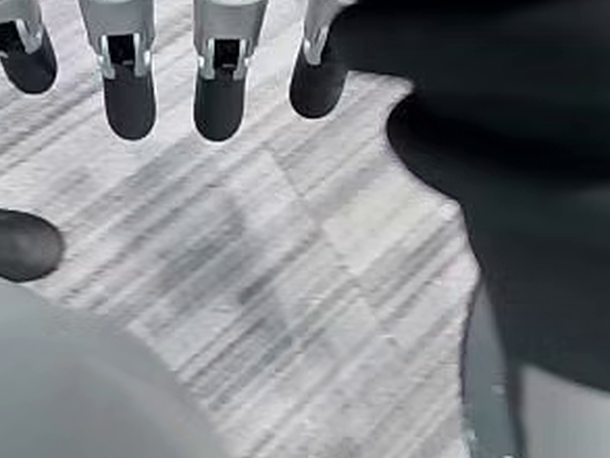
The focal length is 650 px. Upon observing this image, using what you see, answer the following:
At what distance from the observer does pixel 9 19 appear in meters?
0.133

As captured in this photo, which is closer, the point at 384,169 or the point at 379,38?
the point at 379,38

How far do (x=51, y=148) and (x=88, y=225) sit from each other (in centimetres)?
7.4

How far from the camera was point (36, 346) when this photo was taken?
18.9 centimetres

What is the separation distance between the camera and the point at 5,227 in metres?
0.490

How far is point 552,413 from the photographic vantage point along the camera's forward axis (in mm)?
78

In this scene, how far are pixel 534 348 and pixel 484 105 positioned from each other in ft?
0.095

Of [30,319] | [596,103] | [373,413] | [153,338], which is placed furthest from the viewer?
[373,413]

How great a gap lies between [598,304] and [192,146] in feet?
1.809

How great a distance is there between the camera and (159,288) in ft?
1.883

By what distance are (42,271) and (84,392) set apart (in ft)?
1.215

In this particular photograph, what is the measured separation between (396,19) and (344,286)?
628mm

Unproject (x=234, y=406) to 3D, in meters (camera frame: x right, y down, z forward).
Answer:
(-0.067, 0.168, 0.613)

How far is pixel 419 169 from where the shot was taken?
7.4cm

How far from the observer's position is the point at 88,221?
539 mm

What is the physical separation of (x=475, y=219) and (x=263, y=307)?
57.0cm

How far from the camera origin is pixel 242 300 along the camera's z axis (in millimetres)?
621

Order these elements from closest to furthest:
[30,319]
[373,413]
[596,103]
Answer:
[596,103] < [30,319] < [373,413]

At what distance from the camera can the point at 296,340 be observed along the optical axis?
65.2cm

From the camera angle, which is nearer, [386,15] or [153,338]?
[386,15]

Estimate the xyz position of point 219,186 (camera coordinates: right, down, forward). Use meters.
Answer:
(-0.081, -0.041, 0.609)

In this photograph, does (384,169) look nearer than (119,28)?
No

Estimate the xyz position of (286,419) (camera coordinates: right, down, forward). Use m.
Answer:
(-0.020, 0.186, 0.644)
